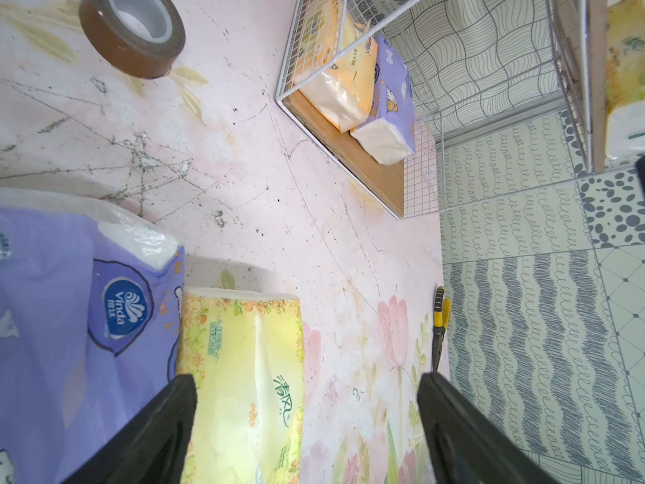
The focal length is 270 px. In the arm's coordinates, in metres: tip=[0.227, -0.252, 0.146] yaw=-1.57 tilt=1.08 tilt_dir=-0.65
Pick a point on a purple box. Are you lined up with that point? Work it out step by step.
Purple box: pixel (28, 313)
Where the gripper would land if lowered vertically: (199, 368)
Offset right in the picture ≈ -0.070 m
Offset up in the picture ≈ 0.024 m
Picture right, in the arm's axes = (cos(yaw), sin(yaw)) = (cos(-1.57), sin(-1.57)) = (0.001, -1.000)
Picture up, in the arm's axes = (-sin(yaw), cos(yaw)) = (1.000, 0.001)
Move = offset right * picture right + offset up * picture up = -0.070 * (0.001, -1.000) + 0.024 * (1.000, 0.001) = (0.024, 0.070) m
Goal = tip + move = (0.227, -0.252) + (0.024, 0.070) = (0.251, -0.182) m
Distance to move = sqrt(0.024^2 + 0.070^2) = 0.074 m
Lined up (within 0.02 m)? 0.074 >= 0.02, so no
